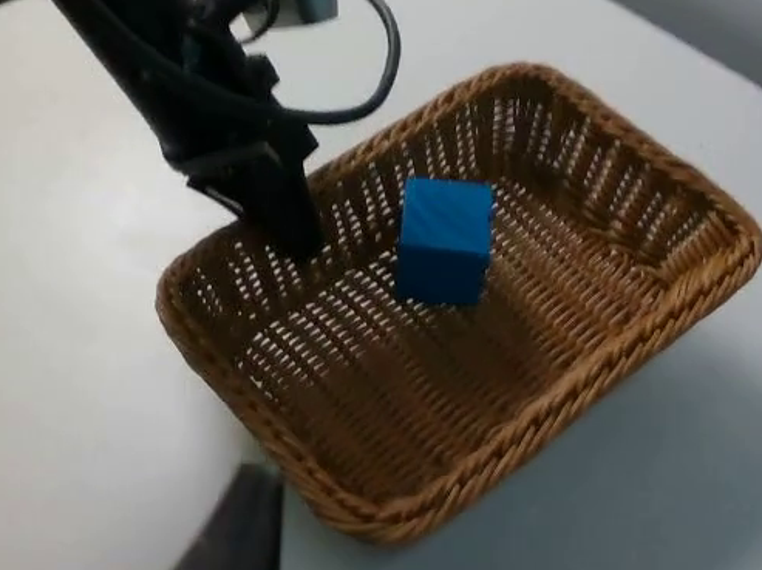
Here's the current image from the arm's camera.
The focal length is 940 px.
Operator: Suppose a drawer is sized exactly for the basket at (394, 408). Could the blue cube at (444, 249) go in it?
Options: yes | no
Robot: yes
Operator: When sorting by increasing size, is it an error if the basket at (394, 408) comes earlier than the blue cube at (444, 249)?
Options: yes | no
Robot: yes
